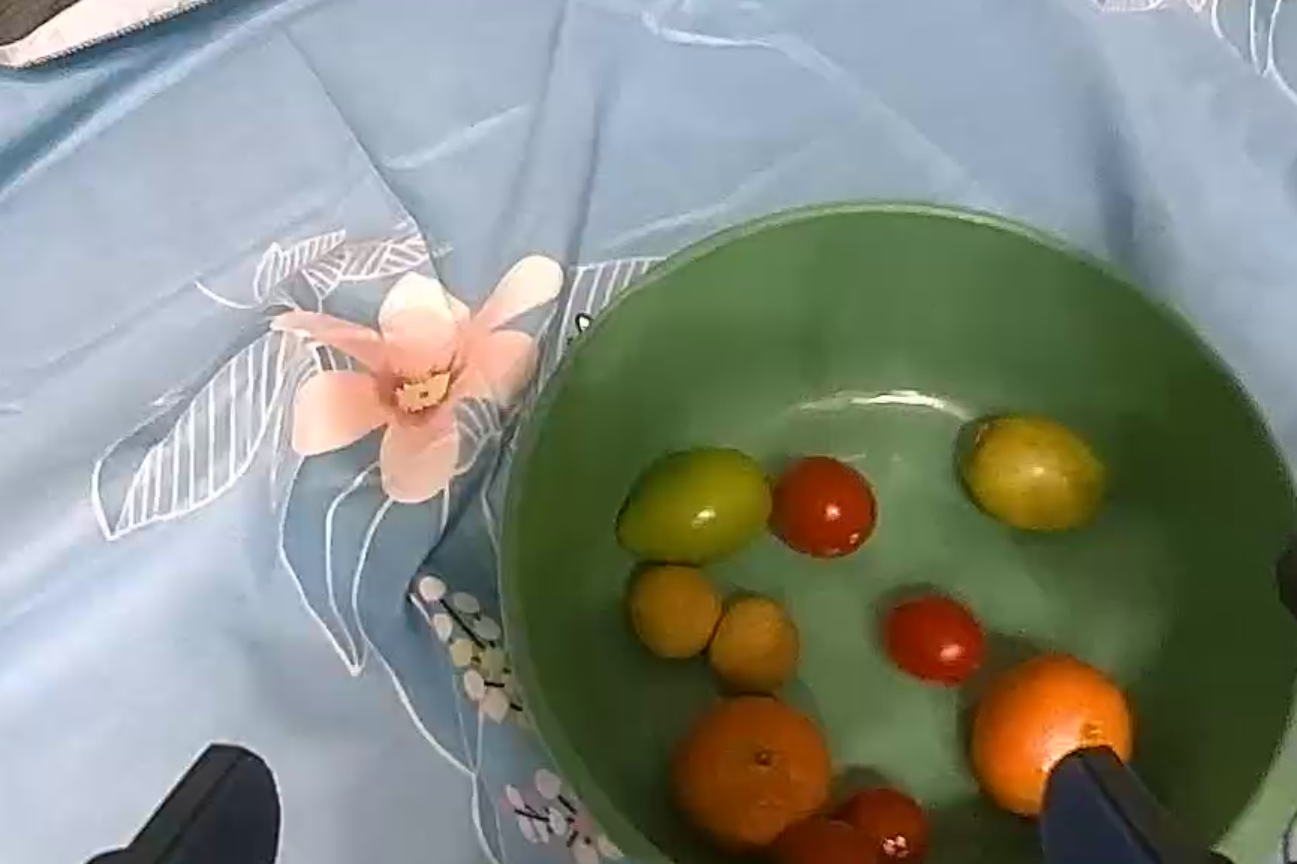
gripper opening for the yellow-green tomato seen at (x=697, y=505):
4.3 centimeters
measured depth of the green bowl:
27.9 centimeters
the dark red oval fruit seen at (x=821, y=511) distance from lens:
26.8 centimeters
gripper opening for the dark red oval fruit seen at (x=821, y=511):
3.1 centimeters
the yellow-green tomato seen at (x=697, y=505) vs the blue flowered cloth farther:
the blue flowered cloth
